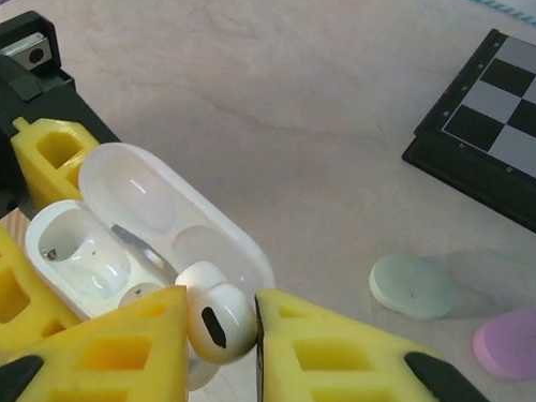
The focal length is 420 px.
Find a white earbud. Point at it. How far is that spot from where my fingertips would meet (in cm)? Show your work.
Where the fingertips would meet: pixel (222, 311), depth: about 9.3 cm
White earbud: pixel (222, 319), depth: about 8.3 cm
Forward = object depth - fingertip depth = 8.3 - 9.3 = -1.0 cm
Right of the fingertips: about 0.0 cm
Down from the fingertips: about -0.2 cm
Straight-line distance = sqrt(forward^2 + right^2 + down^2) = sqrt((-1.0)^2 + 0.0^2 + (-0.2)^2) = 1.0 cm
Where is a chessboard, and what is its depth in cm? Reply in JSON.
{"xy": [489, 139], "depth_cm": 36.4}
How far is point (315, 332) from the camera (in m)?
0.070
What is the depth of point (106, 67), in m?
0.512
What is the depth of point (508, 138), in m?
0.363
